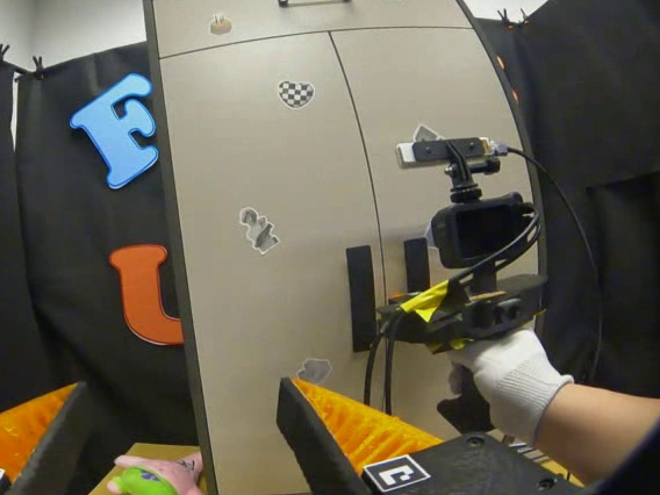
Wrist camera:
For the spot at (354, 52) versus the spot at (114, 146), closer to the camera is the spot at (354, 52).
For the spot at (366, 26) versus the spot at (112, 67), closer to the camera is the spot at (366, 26).
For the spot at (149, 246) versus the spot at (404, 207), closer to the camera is the spot at (404, 207).
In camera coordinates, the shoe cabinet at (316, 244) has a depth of 466 millimetres.
